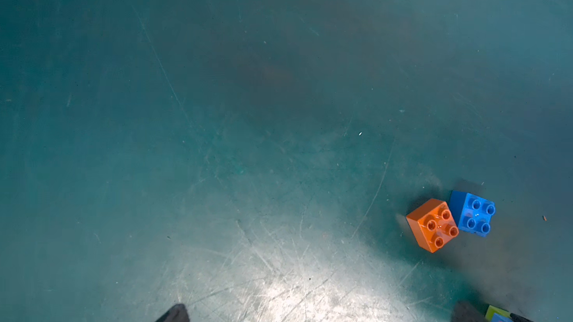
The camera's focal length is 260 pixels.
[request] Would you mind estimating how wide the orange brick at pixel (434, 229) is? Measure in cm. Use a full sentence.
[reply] A gripper closing on the orange brick at pixel (434, 229) needs an opening of about 3.5 centimeters.
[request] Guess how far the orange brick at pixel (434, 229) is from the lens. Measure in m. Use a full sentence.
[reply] The distance between the lens and the orange brick at pixel (434, 229) is 0.221 meters.
